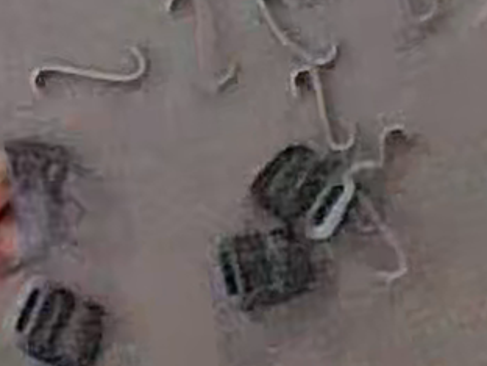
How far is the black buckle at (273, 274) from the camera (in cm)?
41.8
